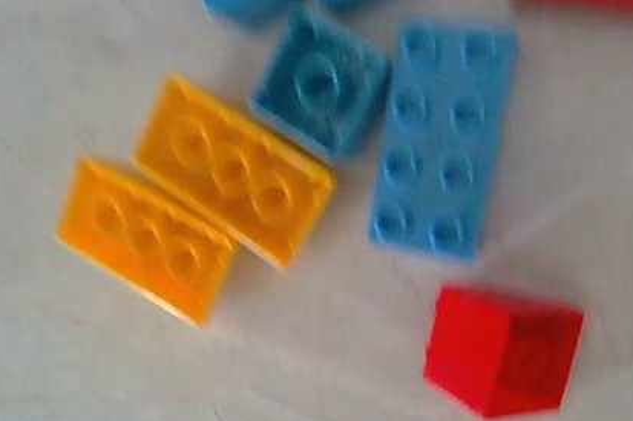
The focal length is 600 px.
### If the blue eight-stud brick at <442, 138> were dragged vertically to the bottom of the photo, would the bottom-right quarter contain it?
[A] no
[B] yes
B

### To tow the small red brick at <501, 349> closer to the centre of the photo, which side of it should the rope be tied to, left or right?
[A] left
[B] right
A

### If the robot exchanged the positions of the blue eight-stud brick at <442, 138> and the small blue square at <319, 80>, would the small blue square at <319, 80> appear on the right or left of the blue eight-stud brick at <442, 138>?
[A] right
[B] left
A

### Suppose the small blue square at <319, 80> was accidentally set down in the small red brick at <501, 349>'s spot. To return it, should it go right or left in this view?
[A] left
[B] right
A

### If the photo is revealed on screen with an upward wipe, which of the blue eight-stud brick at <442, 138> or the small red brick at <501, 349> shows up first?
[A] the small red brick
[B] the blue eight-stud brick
A

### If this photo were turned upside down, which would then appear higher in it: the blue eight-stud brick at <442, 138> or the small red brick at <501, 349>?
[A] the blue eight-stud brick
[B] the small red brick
B

